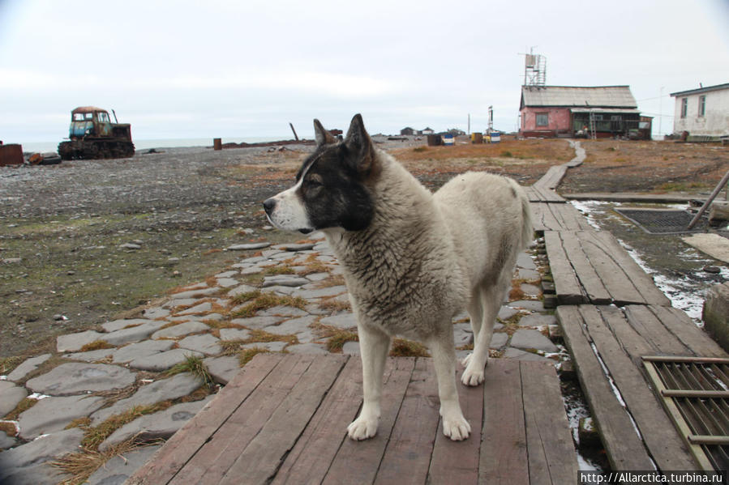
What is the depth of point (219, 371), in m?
4.090
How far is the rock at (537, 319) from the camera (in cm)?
491.4
